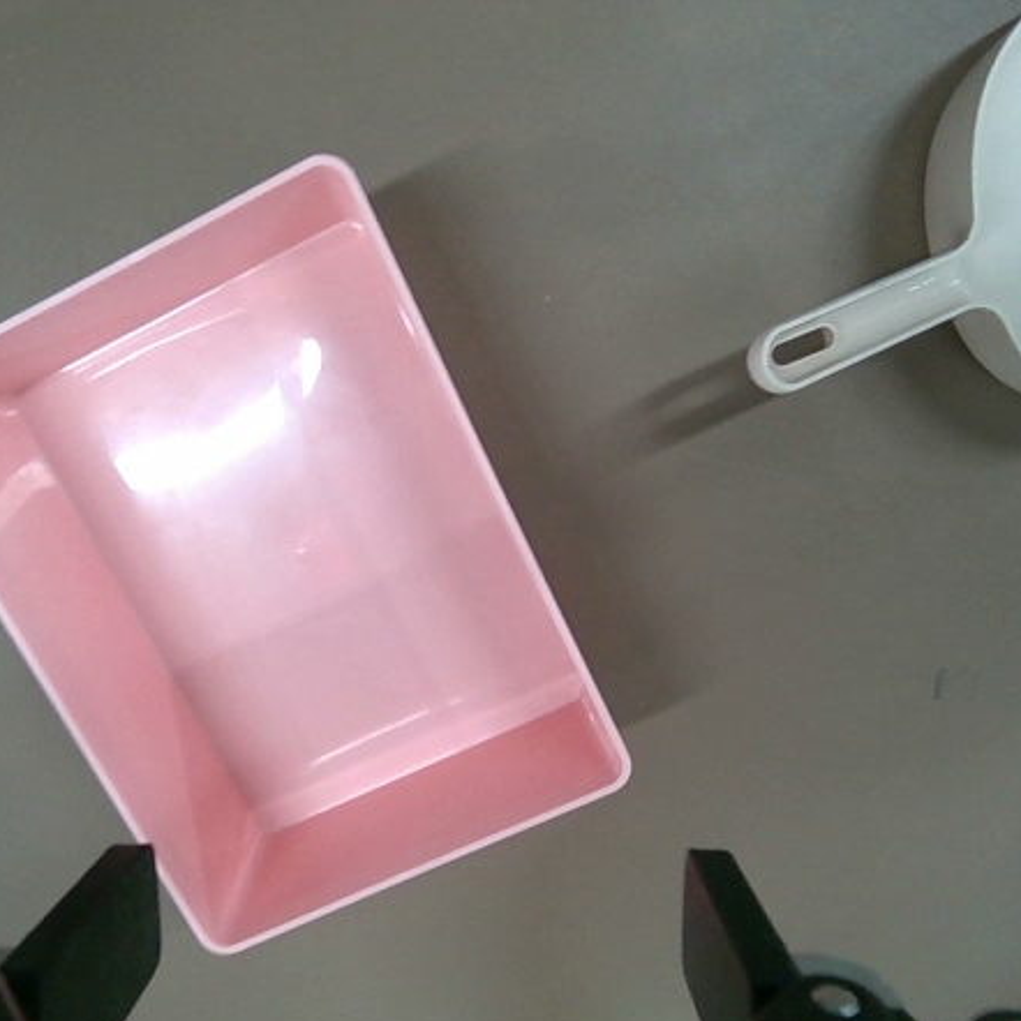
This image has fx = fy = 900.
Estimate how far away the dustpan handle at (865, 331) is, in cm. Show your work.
Actual span ≈ 3.1 cm
Endpoints: (847, 293), (875, 352)
Span in the image = √((875 − 847)² + (352 − 293)²) = 65 px
Distance = focal length × actual span ÷ span in the image = 900 × 3.1 ÷ 65 = 42.9 cm
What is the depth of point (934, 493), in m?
0.51
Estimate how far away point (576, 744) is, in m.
0.48
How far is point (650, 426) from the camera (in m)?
0.50
